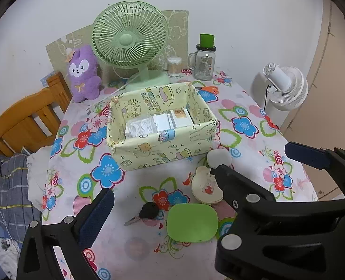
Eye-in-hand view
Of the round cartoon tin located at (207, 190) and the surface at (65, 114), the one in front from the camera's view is the round cartoon tin located at (207, 190).
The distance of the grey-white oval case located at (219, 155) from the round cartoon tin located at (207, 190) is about 3.2 in.
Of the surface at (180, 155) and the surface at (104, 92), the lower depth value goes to the surface at (180, 155).
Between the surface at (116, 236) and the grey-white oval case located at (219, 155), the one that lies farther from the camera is the grey-white oval case located at (219, 155).
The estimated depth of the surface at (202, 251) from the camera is 7.6 in.
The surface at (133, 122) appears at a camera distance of 12.9 in.
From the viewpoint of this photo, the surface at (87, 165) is 12.2 in away.
